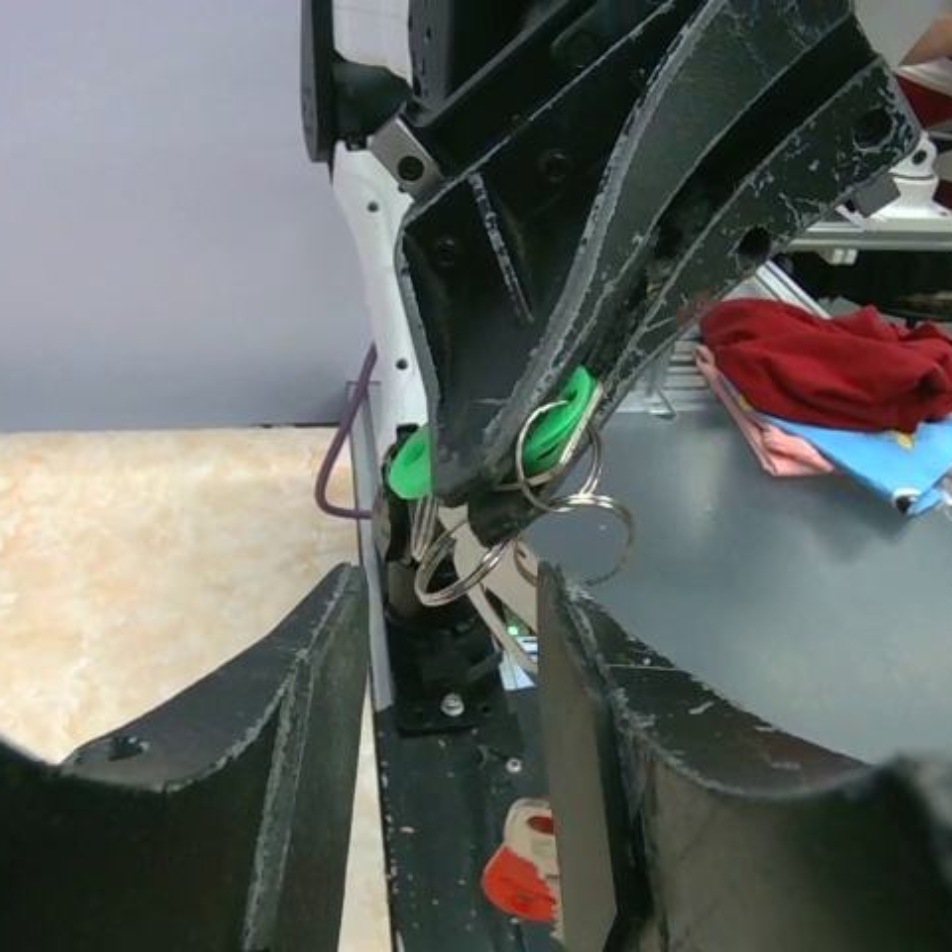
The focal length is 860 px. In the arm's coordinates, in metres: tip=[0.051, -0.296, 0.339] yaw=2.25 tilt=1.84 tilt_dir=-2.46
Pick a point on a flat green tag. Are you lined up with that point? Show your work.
Flat green tag: pixel (558, 425)
Spot straight below the gripper: below the image
Offset right in the image ~ 0.017 m
Offset up in the image ~ 0.013 m
Image right, in the arm's axes = (cos(yaw), sin(yaw)) = (cos(2.25), sin(2.25)) = (-0.628, 0.778)
Image up, in the arm's axes = (-sin(yaw), cos(yaw)) = (-0.778, -0.628)
Move = offset right * image right + offset up * image up = 0.017 * (-0.628, 0.778) + 0.013 * (-0.778, -0.628) = (-0.021, 0.005) m
Target = tip + move = (0.051, -0.296) + (-0.021, 0.005) = (0.030, -0.291) m
Length of the move = sqrt((-0.021)**2 + 0.005**2) = 0.022 m
Lined up (within 0.02 m)? 0.022 >= 0.02, so no
